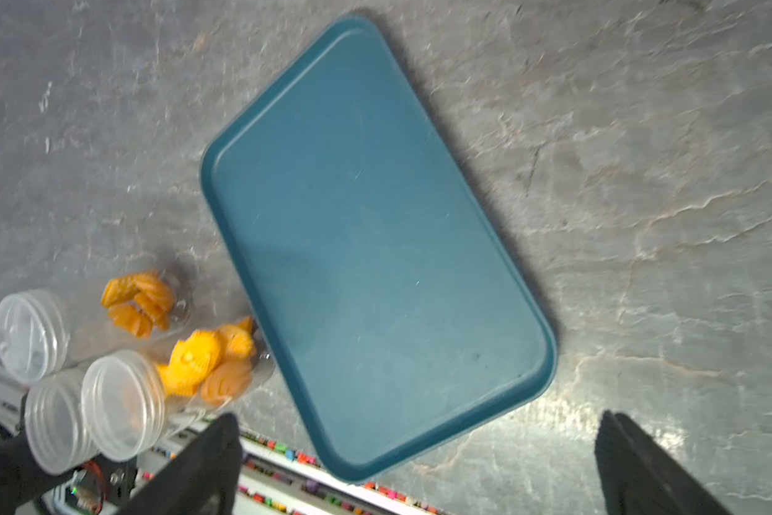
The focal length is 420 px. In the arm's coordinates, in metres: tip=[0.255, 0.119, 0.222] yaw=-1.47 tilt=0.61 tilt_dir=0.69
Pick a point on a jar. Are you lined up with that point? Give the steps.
Jar: at (53, 326)
Where the gripper would land if lowered straight down: (530, 294)
Gap right in the image ≈ -0.338 m
Gap up in the image ≈ -0.031 m
Image right, in the arm's axes = (cos(yaw), sin(yaw)) = (cos(-1.47), sin(-1.47)) = (0.101, -0.995)
Image up, in the arm's axes = (-sin(yaw), cos(yaw)) = (0.995, 0.101)
Move = gap right × image right + gap up × image up = -0.338 × (0.101, -0.995) + (-0.031) × (0.995, 0.101) = (-0.065, 0.333) m
Goal = tip + move = (0.255, 0.119) + (-0.065, 0.333) = (0.190, 0.452) m
Length of the move = √((-0.065)² + 0.333²) = 0.339 m
Lined up (within 0.02 m)? 0.339 ≥ 0.02, so no
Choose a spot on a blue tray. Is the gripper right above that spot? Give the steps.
Blue tray: at (396, 311)
Where the gripper would land if lowered straight down: (530, 294)
Gap right in the image ≈ -0.105 m
Gap up in the image ≈ -0.021 m
Image right, in the arm's axes = (cos(yaw), sin(yaw)) = (cos(-1.47), sin(-1.47)) = (0.101, -0.995)
Image up, in the arm's axes = (-sin(yaw), cos(yaw)) = (0.995, 0.101)
Move = gap right × image right + gap up × image up = -0.105 × (0.101, -0.995) + (-0.021) × (0.995, 0.101) = (-0.032, 0.102) m
Goal = tip + move = (0.255, 0.119) + (-0.032, 0.102) = (0.223, 0.221) m
Length of the move = √((-0.032)² + 0.102²) = 0.107 m
Lined up (within 0.02 m)? 0.107 ≥ 0.02, so no
